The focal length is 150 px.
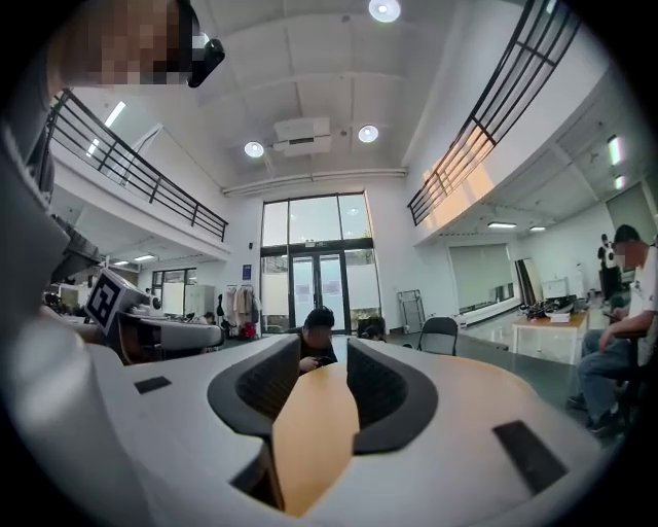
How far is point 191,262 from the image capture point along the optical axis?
4589mm

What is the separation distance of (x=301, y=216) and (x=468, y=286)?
18.817ft

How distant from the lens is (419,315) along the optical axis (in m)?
3.60

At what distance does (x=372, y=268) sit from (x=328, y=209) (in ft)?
7.46

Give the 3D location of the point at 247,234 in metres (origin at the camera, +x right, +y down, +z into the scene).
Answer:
(-2.433, -0.919, 4.576)

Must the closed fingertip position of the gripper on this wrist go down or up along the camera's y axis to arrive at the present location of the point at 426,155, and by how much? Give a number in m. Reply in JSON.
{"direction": "up", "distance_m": 2.726}

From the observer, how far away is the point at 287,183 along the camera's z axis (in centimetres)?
448.9

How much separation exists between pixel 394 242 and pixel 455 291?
2371 mm

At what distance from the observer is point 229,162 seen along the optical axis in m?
4.29

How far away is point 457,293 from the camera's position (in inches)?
145.14

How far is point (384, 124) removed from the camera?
3.50 meters

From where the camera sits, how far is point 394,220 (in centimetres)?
425.6

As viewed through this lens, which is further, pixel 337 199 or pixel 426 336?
pixel 337 199

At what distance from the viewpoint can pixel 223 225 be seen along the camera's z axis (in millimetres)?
4543

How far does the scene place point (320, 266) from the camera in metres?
4.45

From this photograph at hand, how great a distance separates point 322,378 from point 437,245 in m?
4.88

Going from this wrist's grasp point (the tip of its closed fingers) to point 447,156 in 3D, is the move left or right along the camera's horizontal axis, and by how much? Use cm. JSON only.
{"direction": "right", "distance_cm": 249.3}

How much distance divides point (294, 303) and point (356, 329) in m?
1.87

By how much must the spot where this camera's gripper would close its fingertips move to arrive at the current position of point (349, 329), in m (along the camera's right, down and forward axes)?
(0.677, 1.760, 3.905)

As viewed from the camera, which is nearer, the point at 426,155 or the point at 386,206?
the point at 426,155

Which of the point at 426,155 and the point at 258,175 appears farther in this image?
the point at 258,175

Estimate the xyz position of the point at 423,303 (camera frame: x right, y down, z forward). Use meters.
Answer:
(2.655, 1.073, 3.711)

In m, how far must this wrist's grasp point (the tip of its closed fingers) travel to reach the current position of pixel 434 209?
3.92

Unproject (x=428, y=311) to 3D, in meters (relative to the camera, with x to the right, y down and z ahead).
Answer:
(2.798, 1.296, 3.642)

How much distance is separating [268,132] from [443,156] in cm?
453.3
